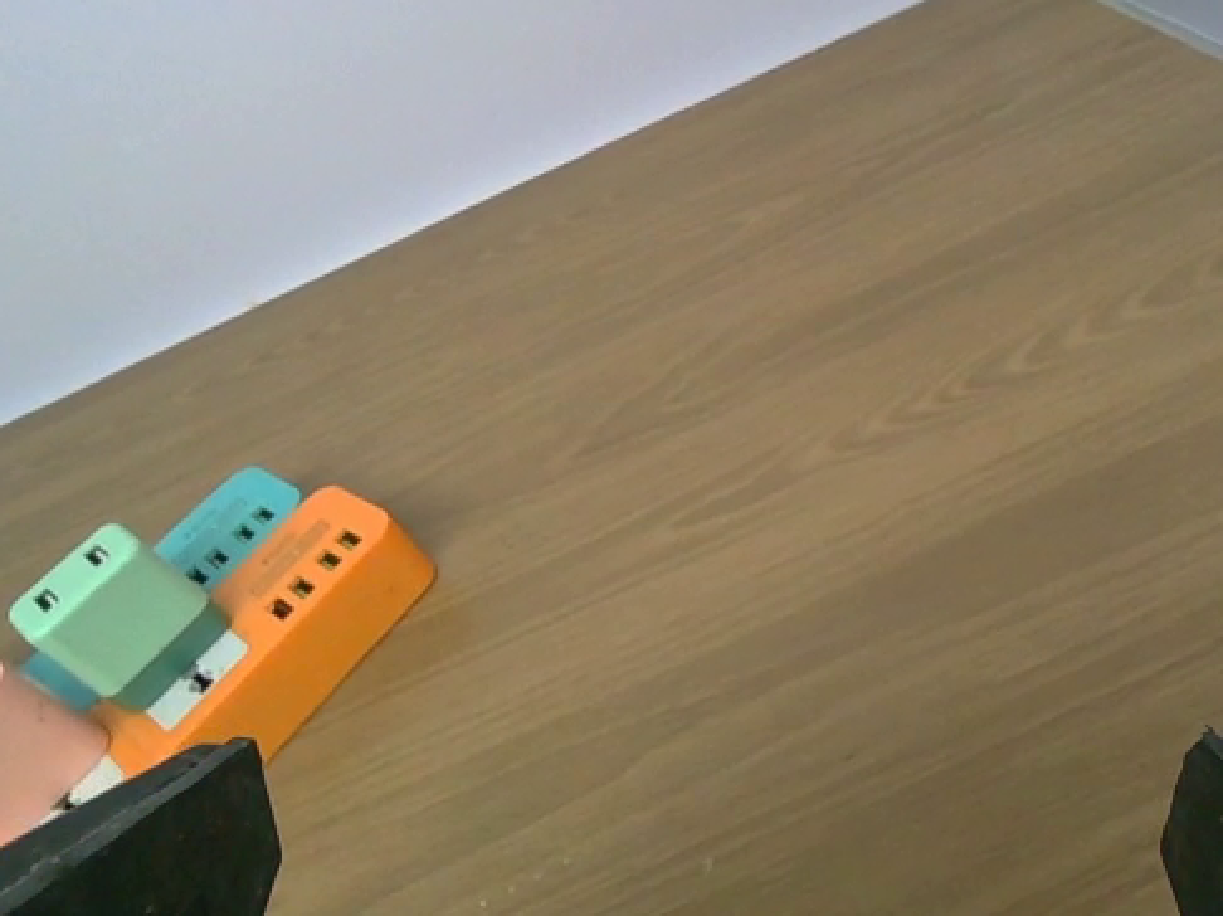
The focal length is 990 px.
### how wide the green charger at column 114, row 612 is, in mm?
50 millimetres.

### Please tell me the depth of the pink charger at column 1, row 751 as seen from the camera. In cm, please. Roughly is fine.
28 centimetres.

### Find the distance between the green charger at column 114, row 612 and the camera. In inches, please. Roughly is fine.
12 inches.

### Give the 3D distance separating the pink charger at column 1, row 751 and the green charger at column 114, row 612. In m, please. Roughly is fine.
0.05 metres.

